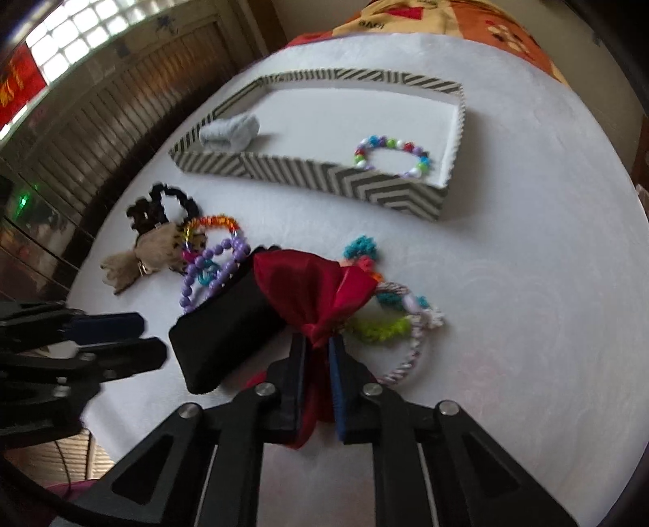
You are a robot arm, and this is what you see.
Input: Pixel (264, 171) or pixel (161, 149): which one is nearer the camera?
Output: pixel (264, 171)
Input: Pixel (416, 411) or pixel (273, 198): which one is nearer the camera?
Output: pixel (416, 411)
Input: Pixel (339, 429) or pixel (252, 277): which one is nearer the camera?
Output: pixel (339, 429)
Input: How far into the scene is pixel (355, 92), counting from the camera?
Output: approximately 28.3 cm
Input: how far is pixel (264, 171) from pixel (252, 277) in real life
Output: approximately 11.6 cm
